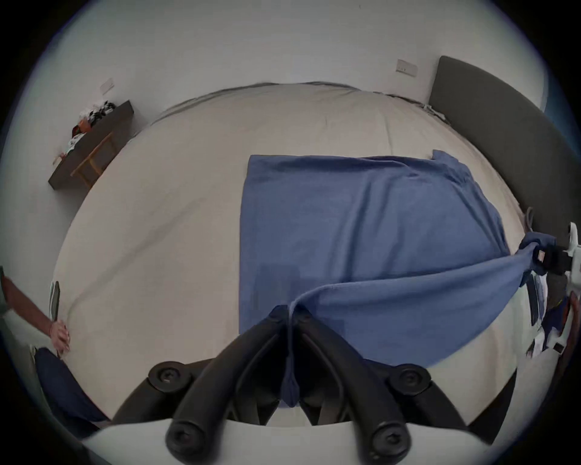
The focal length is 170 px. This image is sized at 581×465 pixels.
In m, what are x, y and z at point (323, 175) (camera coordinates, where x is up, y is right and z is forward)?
(0.104, 0.059, 0.299)

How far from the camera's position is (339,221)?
0.246 m

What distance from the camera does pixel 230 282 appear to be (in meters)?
0.205

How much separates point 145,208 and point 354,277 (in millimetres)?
417

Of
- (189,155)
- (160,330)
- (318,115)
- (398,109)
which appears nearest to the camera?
(160,330)

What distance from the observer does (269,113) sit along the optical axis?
0.491 metres

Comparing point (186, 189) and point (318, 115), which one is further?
point (318, 115)

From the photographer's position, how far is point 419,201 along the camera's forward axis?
272 mm

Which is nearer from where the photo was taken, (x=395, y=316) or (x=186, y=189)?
(x=395, y=316)

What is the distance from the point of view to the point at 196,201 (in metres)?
0.282

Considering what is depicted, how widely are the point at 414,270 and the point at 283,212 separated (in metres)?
0.213

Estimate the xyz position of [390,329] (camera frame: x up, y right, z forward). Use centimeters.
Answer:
(-10.2, 10.6, 14.5)

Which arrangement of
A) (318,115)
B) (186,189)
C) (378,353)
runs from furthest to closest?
(318,115) > (186,189) > (378,353)

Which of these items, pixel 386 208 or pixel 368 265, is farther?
pixel 386 208

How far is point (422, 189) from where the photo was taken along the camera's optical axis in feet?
0.951

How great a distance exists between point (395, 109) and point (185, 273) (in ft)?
3.261

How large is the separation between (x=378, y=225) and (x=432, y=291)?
0.127m

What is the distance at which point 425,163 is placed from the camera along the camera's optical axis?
1.036ft

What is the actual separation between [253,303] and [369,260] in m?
0.159

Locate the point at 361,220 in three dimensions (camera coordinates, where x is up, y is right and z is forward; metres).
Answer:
(0.019, 0.108, 0.248)

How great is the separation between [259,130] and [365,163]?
0.296 m

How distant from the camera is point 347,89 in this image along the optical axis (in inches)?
29.58

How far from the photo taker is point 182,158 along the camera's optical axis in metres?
0.373
